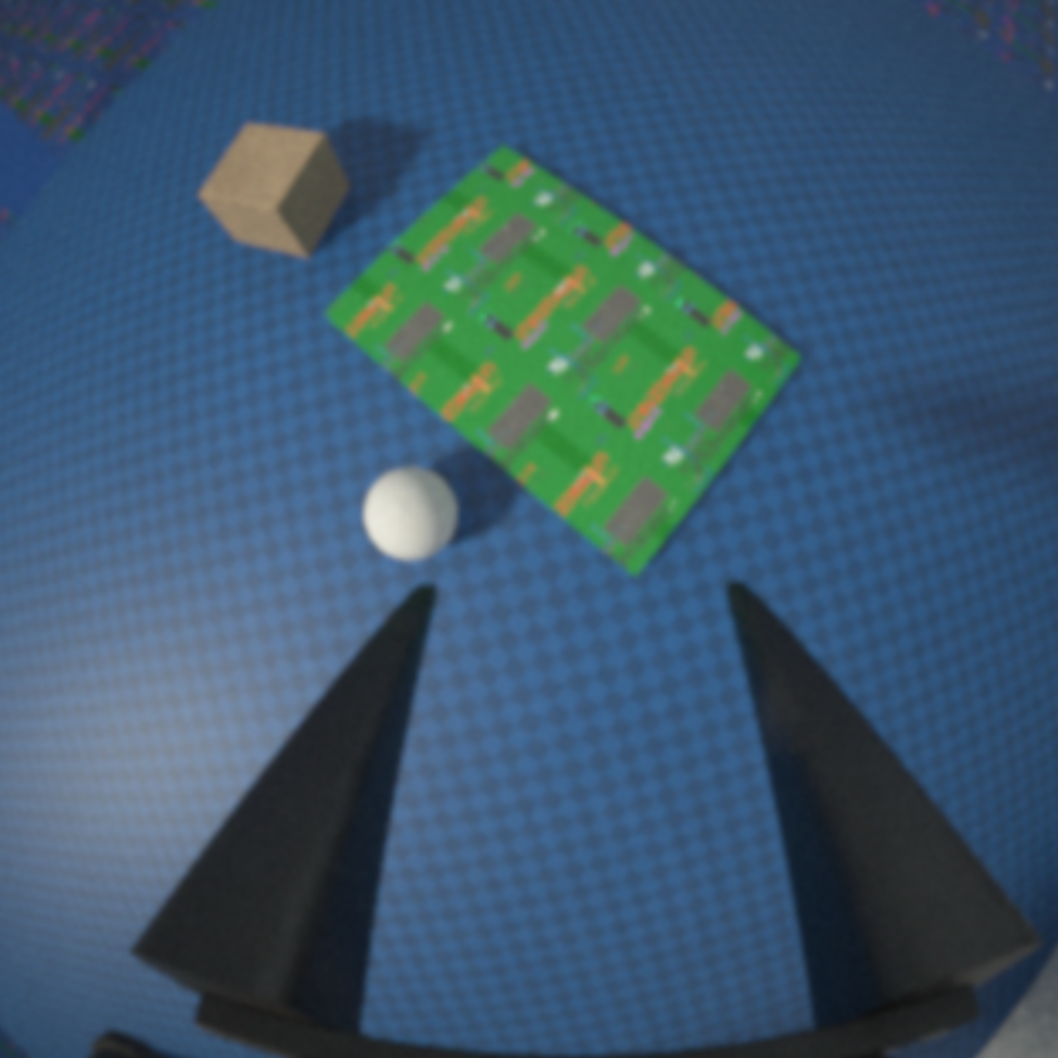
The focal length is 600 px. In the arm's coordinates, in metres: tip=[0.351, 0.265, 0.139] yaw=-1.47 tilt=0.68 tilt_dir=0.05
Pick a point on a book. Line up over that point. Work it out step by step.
Book: pixel (566, 349)
Going straight down, the gripper lands at: (567, 587)
Gap right in the image: about -0.001 m
Gap up in the image: about 0.128 m
Image right, in the arm's axes = (cos(yaw), sin(yaw)) = (cos(-1.47), sin(-1.47)) = (0.101, -0.995)
Image up, in the arm's axes = (-sin(yaw), cos(yaw)) = (0.995, 0.101)
Move = gap right * image right + gap up * image up = -0.001 * (0.101, -0.995) + 0.128 * (0.995, 0.101) = (0.127, 0.014) m
Target = tip + move = (0.351, 0.265) + (0.127, 0.014) = (0.478, 0.279) m
Distance to move = sqrt(0.127^2 + 0.014^2) = 0.128 m
Lined up before the move (within 0.02 m)? 0.128 >= 0.02, so no
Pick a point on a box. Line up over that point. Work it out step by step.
Box: pixel (278, 187)
Going straight down, the gripper lands at: (567, 587)
Gap right in the image: about -0.167 m
Gap up in the image: about 0.215 m
Image right, in the arm's axes = (cos(yaw), sin(yaw)) = (cos(-1.47), sin(-1.47)) = (0.101, -0.995)
Image up, in the arm's axes = (-sin(yaw), cos(yaw)) = (0.995, 0.101)
Move = gap right * image right + gap up * image up = -0.167 * (0.101, -0.995) + 0.215 * (0.995, 0.101) = (0.197, 0.188) m
Target = tip + move = (0.351, 0.265) + (0.197, 0.188) = (0.548, 0.453) m
Distance to move = sqrt(0.197^2 + 0.188^2) = 0.272 m
Lined up before the move (within 0.02 m)? 0.272 >= 0.02, so no
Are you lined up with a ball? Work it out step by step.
Ball: pixel (410, 512)
Going straight down, the gripper lands at: (567, 587)
Gap right in the image: about -0.073 m
Gap up in the image: about 0.034 m
Image right, in the arm's axes = (cos(yaw), sin(yaw)) = (cos(-1.47), sin(-1.47)) = (0.101, -0.995)
Image up, in the arm's axes = (-sin(yaw), cos(yaw)) = (0.995, 0.101)
Move = gap right * image right + gap up * image up = -0.073 * (0.101, -0.995) + 0.034 * (0.995, 0.101) = (0.026, 0.076) m
Target = tip + move = (0.351, 0.265) + (0.026, 0.076) = (0.377, 0.341) m
Distance to move = sqrt(0.026^2 + 0.076^2) = 0.080 m
Lined up (within 0.02 m)? 0.080 >= 0.02, so no
